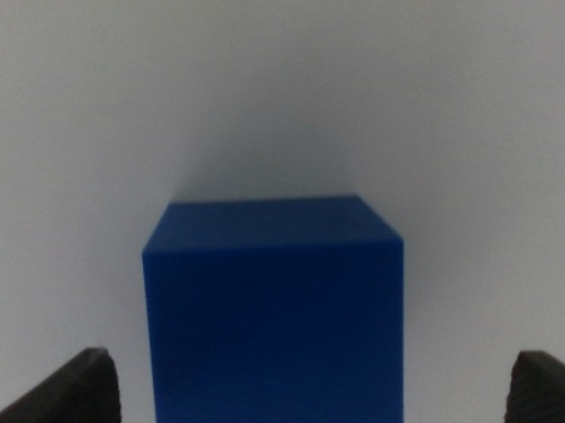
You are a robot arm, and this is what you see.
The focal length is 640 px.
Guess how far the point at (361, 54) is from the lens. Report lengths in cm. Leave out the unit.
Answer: 16.2
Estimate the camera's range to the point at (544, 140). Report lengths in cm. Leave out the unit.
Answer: 17.1
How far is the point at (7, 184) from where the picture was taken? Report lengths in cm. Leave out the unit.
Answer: 16.8
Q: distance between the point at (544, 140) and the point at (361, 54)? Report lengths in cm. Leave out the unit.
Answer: 5.4
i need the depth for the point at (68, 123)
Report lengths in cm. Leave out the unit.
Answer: 16.5
